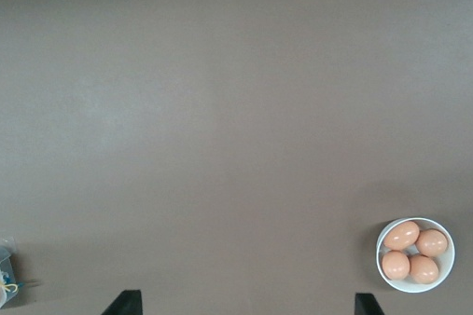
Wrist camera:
Not the length, the width: how wide is the egg located at 402,235? Roughly is fine.
Answer: 3 centimetres
How far from the camera would you say the bowl located at 407,284 is? Roughly is fine.
Answer: 55 centimetres
Sanity check: how long is the egg located at 402,235 really? Roughly is fine.
Answer: 6 centimetres
Give an estimate of the distance between the egg located at 402,235 and the bowl located at 407,284. Roughly is fine.
Answer: 8 centimetres
Any idea how wide the bowl located at 407,284 is? Roughly is fine.
Answer: 12 centimetres
